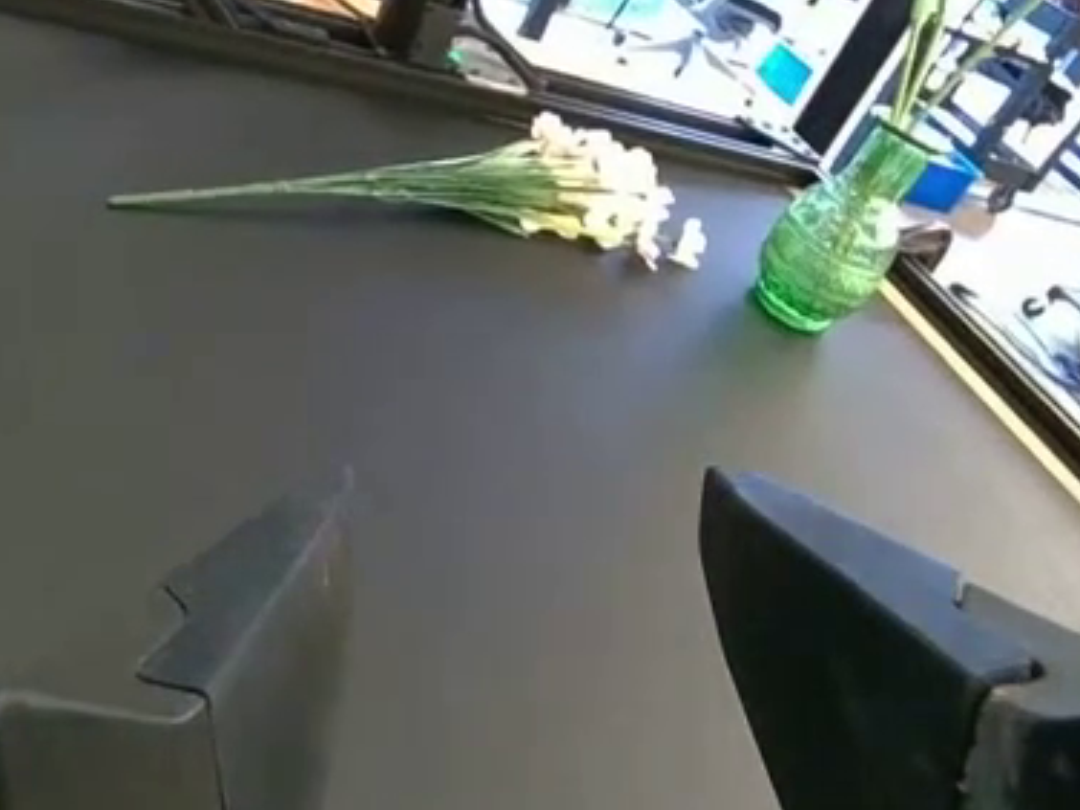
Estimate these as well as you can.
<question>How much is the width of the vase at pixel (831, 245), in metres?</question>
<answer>0.065 m.</answer>
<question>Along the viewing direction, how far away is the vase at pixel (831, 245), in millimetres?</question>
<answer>564 mm.</answer>
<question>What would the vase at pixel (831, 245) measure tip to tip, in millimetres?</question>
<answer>133 mm.</answer>
